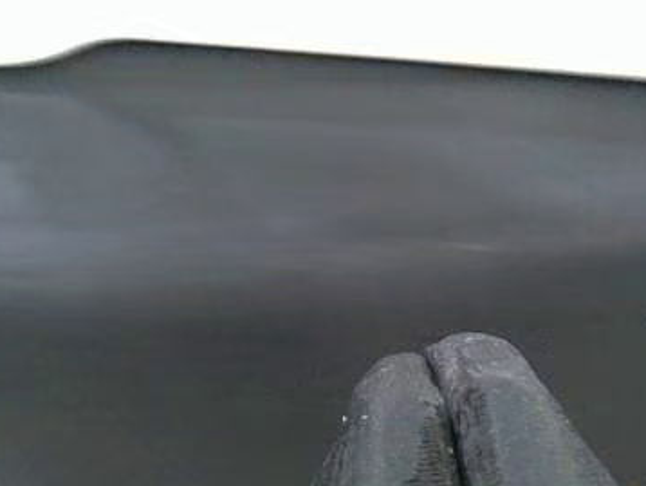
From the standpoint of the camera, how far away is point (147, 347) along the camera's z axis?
0.572 ft

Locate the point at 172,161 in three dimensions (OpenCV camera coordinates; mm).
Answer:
(-39, -21, 198)

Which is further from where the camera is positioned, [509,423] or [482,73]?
[482,73]

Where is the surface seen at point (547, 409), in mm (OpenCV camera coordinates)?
(23, 17, 73)

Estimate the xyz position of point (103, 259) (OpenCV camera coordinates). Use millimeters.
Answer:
(-51, 4, 176)

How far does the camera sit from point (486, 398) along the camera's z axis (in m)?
0.07

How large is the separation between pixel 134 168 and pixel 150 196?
0.44 inches

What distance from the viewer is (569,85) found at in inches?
8.63

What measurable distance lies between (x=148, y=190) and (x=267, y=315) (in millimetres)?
47

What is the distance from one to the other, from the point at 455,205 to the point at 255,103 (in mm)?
65

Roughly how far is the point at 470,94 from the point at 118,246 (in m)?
0.11

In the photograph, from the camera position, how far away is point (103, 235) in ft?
0.59

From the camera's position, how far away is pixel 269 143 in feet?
0.66

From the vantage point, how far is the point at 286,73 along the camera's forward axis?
0.22m

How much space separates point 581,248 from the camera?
180 mm

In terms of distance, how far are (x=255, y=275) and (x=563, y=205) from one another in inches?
3.18

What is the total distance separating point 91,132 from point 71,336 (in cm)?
6.2

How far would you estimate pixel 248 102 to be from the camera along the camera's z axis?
213 millimetres

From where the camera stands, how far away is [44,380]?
6.95 inches

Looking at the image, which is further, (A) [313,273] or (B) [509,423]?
(A) [313,273]
